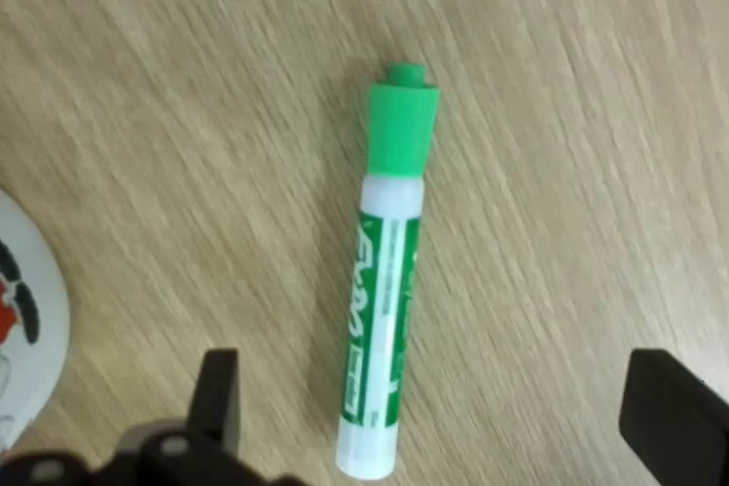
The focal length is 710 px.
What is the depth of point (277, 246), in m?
0.20
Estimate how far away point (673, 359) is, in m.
0.15
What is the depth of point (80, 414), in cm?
21.9
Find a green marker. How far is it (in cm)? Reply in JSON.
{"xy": [381, 301], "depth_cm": 18.4}
